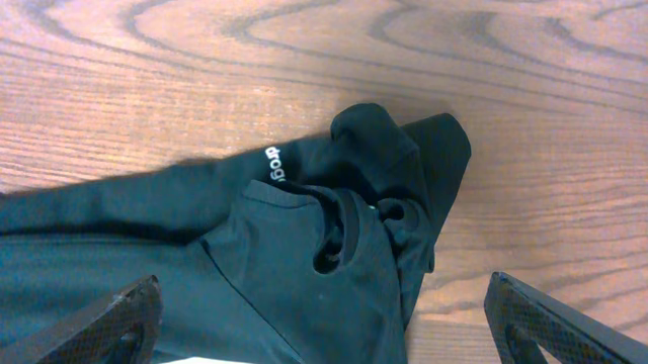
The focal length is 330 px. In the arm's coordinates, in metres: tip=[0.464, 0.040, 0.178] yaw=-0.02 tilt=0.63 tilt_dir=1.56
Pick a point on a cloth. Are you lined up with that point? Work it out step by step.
Cloth: at (281, 234)
Spot straight below the gripper: (322, 267)
Gap right in the picture ≈ -0.033 m
Gap up in the picture ≈ 0.025 m
Picture right, in the arm's axes = (cos(yaw), sin(yaw)) = (cos(-0.02), sin(-0.02)) = (1.000, -0.020)
Picture up, in the arm's axes = (-sin(yaw), cos(yaw)) = (0.020, 1.000)
Move = gap right * picture right + gap up * picture up = -0.033 * (1.000, -0.020) + 0.025 * (0.020, 1.000) = (-0.033, 0.026) m
New position = tip + move = (0.464, 0.040) + (-0.033, 0.026) = (0.431, 0.066) m
Length of the move = sqrt((-0.033)^2 + 0.026^2) = 0.042 m
Lined up (within 0.02 m)? 0.042 >= 0.02, so no
